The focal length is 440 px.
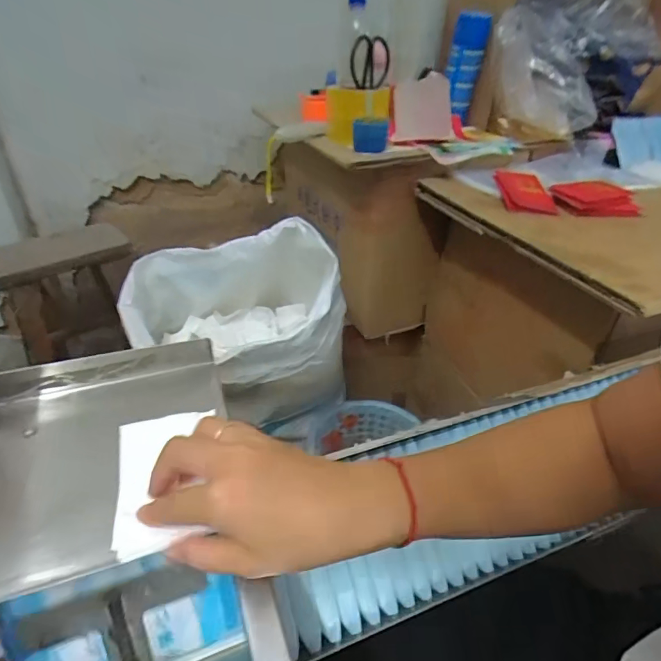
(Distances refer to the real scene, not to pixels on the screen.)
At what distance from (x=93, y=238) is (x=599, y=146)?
123.1 cm

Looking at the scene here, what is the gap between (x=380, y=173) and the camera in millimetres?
813

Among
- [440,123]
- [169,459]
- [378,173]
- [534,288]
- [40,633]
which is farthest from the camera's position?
[440,123]

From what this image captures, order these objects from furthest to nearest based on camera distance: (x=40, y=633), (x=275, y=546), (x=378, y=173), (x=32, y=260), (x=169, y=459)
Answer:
(x=32, y=260) → (x=378, y=173) → (x=40, y=633) → (x=169, y=459) → (x=275, y=546)

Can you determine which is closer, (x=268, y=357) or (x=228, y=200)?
(x=268, y=357)

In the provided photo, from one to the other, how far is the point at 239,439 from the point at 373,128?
657 mm

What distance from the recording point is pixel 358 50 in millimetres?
696

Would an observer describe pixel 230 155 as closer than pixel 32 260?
No

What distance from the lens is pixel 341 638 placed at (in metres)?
0.327

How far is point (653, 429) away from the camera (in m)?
0.287

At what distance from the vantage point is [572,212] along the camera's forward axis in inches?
27.92

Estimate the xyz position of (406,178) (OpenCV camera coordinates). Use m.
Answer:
(0.142, -0.284, 0.825)

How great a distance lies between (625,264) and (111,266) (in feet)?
3.605

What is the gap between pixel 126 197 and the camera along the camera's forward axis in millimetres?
1387

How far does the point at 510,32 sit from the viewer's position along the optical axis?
0.765 metres

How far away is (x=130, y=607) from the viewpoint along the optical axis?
330mm

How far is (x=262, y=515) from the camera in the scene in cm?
23.2

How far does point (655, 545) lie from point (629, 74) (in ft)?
3.055

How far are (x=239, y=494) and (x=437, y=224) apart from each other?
78.3 centimetres

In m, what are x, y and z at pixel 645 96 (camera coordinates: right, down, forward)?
(0.683, -0.508, 0.960)

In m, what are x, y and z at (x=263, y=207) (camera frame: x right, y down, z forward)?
(-0.238, -0.434, 1.568)

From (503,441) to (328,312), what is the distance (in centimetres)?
39.5

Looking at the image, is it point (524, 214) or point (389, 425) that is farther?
point (389, 425)
